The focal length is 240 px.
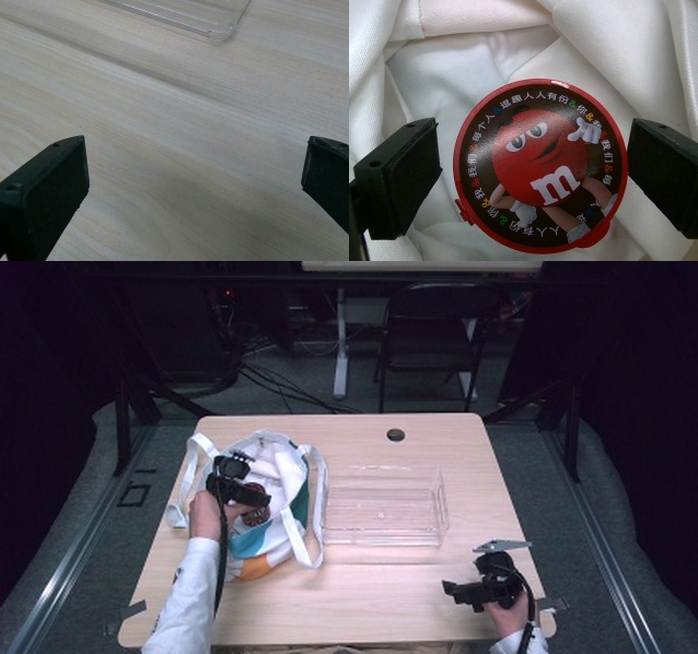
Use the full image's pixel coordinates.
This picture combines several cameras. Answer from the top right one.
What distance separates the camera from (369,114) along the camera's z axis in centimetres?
13.0

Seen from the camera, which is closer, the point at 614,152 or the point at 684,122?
the point at 614,152

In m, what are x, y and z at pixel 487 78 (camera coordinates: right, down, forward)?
(-0.026, -0.038, 0.171)

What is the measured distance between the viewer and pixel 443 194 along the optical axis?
162mm

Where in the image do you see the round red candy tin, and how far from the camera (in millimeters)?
[540,166], 85 millimeters

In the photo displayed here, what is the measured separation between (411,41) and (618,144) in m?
0.16

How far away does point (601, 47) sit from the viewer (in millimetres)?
140

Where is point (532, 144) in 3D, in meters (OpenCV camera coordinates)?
(0.003, 0.005, 0.087)

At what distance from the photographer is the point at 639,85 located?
0.14 meters

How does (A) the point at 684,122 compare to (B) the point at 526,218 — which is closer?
(B) the point at 526,218

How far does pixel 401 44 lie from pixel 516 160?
142 mm

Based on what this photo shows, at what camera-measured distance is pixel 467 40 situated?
0.17 m

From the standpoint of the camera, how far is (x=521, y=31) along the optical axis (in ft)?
0.58

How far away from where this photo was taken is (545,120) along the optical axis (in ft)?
0.29

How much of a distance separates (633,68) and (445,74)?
0.407ft

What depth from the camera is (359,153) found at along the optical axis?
0.421 feet

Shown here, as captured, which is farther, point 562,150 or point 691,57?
point 691,57

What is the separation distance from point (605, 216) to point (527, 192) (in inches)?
1.12
